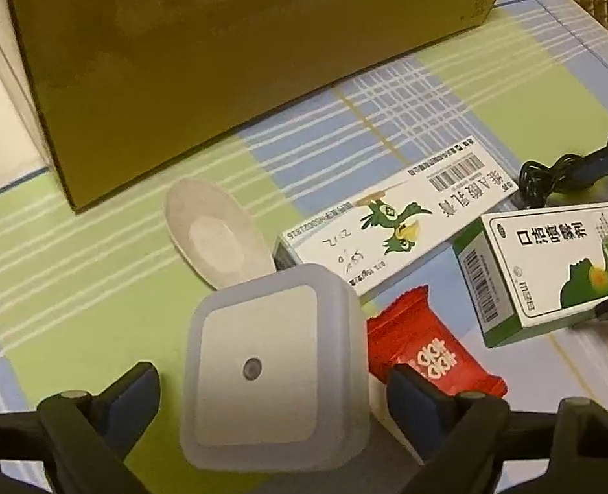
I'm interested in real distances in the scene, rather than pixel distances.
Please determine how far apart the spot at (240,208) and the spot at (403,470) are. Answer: 5.2 inches.
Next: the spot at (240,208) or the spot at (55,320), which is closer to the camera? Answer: The spot at (55,320).
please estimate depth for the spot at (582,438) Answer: 3.0 inches.
